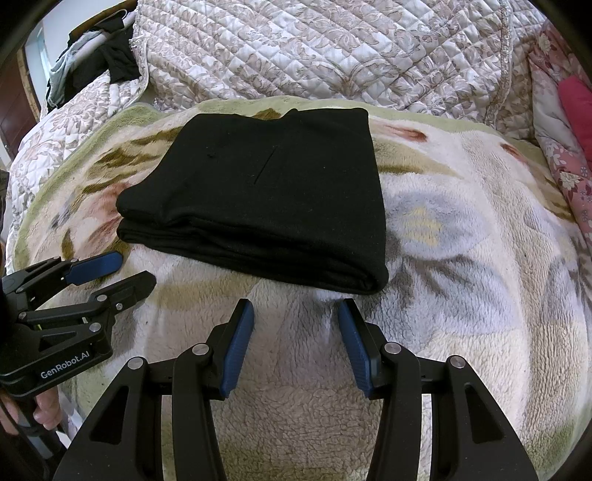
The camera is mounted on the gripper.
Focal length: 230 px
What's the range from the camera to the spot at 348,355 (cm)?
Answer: about 9.3 centimeters
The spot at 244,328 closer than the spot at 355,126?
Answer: yes
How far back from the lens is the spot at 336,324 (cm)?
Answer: about 11.2 centimeters
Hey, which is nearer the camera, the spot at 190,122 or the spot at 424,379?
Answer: the spot at 424,379
